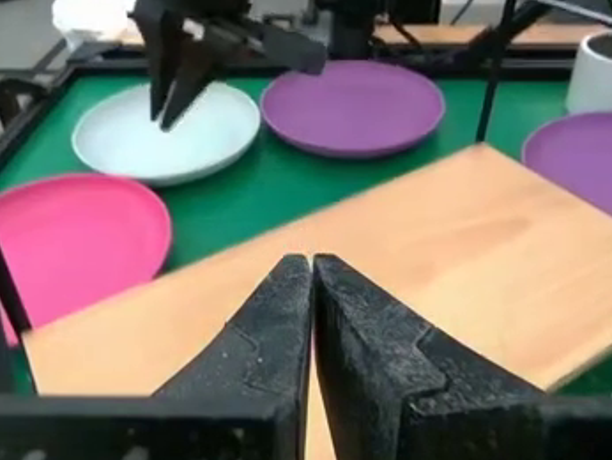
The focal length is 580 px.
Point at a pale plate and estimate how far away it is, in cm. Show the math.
Location: (122, 145)
Opposite edges: (73, 137), (257, 132)
Span in pixels = √((257 - 73)² + (137 - 132)²) = 184 px
Actual span ≈ 19.3 cm
Depth = focal length · actual span / span in pixels = 580 · 19.3 / 184 = 60.8 cm
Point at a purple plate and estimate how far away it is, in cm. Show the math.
Location: (363, 110)
Opposite edges: (262, 109), (443, 109)
Span in pixels = 443 - 262 = 181 px
Actual span ≈ 19.3 cm
Depth = focal length · actual span / span in pixels = 580 · 19.3 / 181 = 61.8 cm
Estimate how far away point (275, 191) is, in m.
0.538
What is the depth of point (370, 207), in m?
0.446
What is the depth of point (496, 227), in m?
0.418
